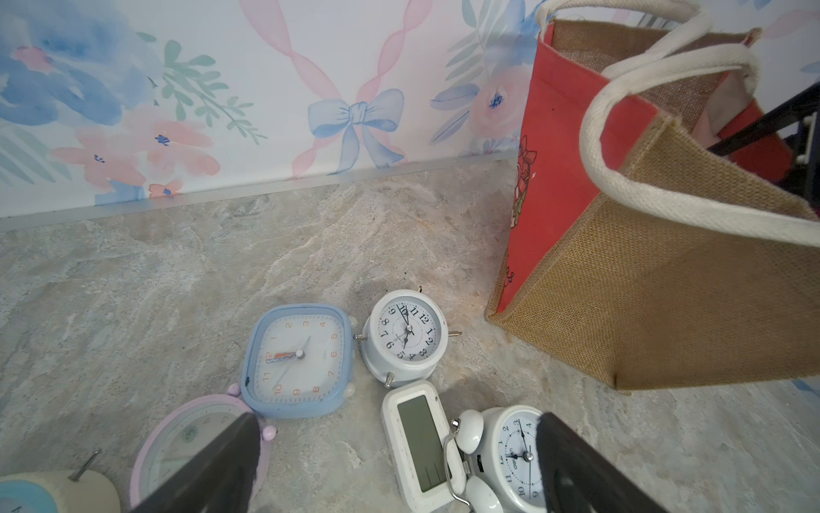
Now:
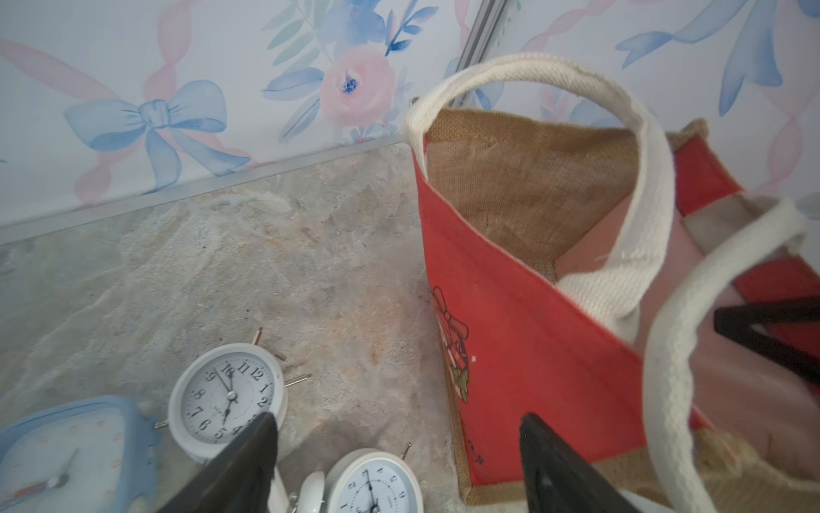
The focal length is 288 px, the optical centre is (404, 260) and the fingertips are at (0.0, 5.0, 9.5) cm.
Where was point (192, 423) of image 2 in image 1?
[382, 341]
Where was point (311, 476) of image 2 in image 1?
[468, 411]
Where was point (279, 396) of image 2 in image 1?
[445, 339]
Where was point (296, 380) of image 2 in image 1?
[451, 333]
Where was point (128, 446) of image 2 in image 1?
[345, 344]
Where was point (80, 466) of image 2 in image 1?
[311, 349]
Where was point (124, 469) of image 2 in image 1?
[343, 360]
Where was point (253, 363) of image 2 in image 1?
[421, 310]
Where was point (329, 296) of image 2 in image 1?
[468, 275]
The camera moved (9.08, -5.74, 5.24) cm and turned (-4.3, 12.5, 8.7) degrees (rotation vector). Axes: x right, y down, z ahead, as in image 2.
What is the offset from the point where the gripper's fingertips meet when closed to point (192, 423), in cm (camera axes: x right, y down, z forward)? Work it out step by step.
Same point in image 1: (382, 341)
Lens distortion: small
With the camera's turn undone = (382, 341) rotated by (4.3, -12.5, -8.7) degrees = (329, 328)
Shift in x = 329 - 192 = 137 px
Pixels from centre = 329 - 404 = -75 px
Depth = (focal length · move right - pixels from centre · move ahead) / shift = (288 · 9.08 - (-75) · 5.24) / 137 = (2615.04 - (-393)) / 137 = 3008.04 / 137 = 22.0 cm
Right of the camera ≈ -16.2 cm
Down from the camera ≈ 11.7 cm
From the fingertips = (right, down, depth) - fingertips = (-16.2, 11.7, 22.0) - (0.0, 5.0, 9.5) = (-16.2, 6.7, 12.5) cm
Between the fingers? no
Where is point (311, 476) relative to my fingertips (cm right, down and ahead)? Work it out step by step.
Same point in image 1: (468, 411)
Lens distortion: small
With the camera's turn undone = (468, 411) rotated by (4.3, -12.5, -8.7) degrees = (422, 374)
Shift in x = 422 - 311 = 111 px
Pixels from centre = 422 - 404 = 18 px
Depth = (focal length · move right - pixels from centre · move ahead) / shift = (288 · 9.08 - 18 · 5.24) / 111 = (2615.04 - 94.32) / 111 = 2520.72 / 111 = 22.7 cm
Right of the camera ≈ -7.4 cm
Down from the camera ≈ 15.9 cm
From the fingertips = (right, down, depth) - fingertips = (-7.4, 15.9, 22.7) - (0.0, 5.0, 9.5) = (-7.4, 10.9, 13.2) cm
Between the fingers? no
